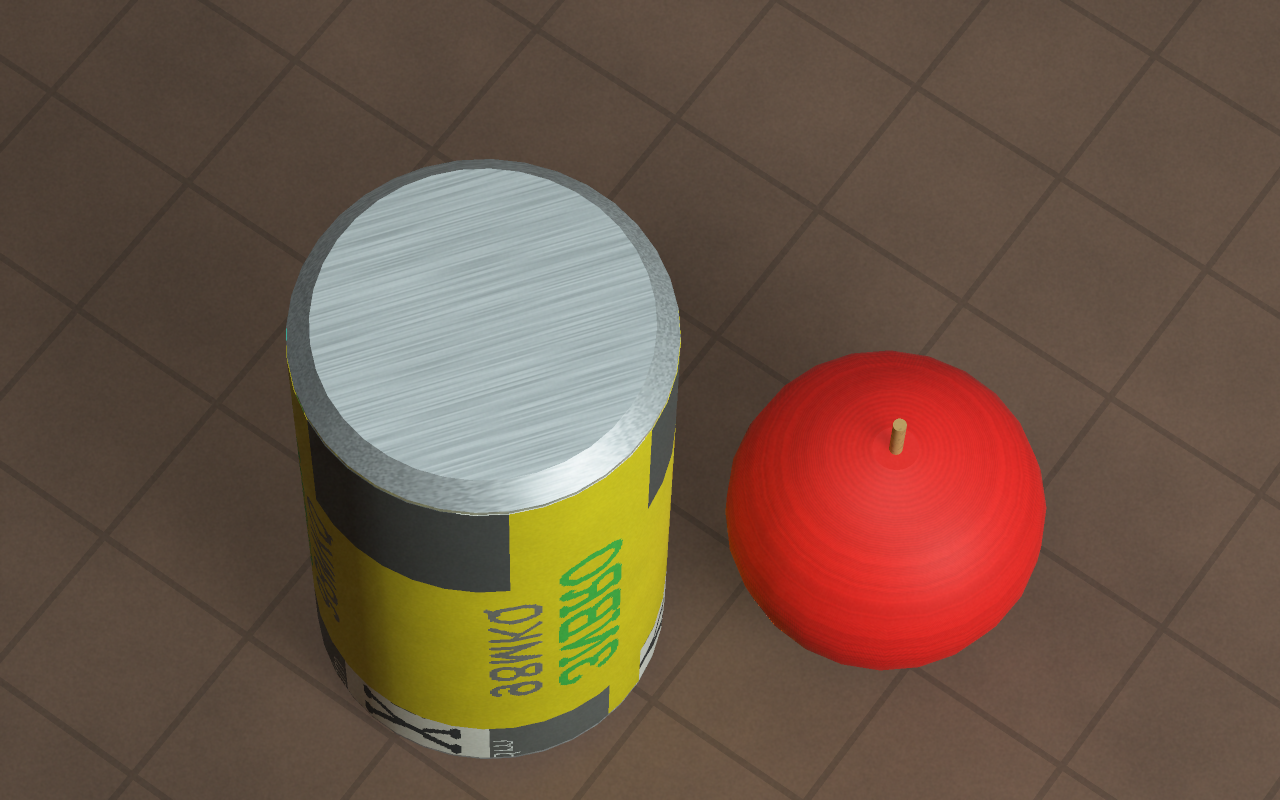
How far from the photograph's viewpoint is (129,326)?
86.9 centimetres

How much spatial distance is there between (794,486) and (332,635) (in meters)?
0.09

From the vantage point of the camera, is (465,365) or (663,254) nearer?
(465,365)

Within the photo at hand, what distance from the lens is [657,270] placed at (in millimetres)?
742

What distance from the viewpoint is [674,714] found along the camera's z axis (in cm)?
83.7

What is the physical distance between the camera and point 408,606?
0.77 m

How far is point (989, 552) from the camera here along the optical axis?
80.3cm

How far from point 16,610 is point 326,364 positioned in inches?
5.44

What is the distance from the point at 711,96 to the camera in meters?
0.89

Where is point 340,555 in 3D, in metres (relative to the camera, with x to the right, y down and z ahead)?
(-0.052, 0.027, 0.770)

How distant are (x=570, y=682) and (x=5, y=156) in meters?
0.17

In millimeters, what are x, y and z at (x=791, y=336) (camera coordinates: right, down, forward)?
(30, -13, 871)

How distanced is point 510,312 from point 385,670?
0.312 feet

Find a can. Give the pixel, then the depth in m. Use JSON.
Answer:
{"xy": [486, 452], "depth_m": 0.725}

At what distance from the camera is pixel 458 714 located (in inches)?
31.81

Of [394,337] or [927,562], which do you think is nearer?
[394,337]

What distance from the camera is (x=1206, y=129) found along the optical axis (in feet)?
2.93
